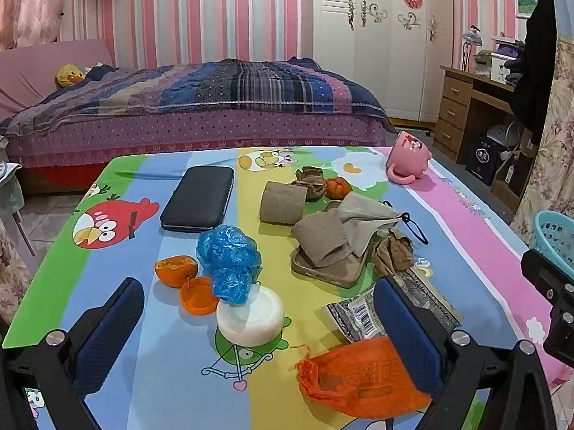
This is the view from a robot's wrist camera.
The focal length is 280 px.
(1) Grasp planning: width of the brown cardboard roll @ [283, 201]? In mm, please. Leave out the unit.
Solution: 53
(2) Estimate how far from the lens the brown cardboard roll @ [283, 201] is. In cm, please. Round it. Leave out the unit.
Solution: 34
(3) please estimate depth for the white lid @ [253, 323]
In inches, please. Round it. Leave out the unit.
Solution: 9
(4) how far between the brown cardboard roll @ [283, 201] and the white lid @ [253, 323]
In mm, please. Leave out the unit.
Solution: 167
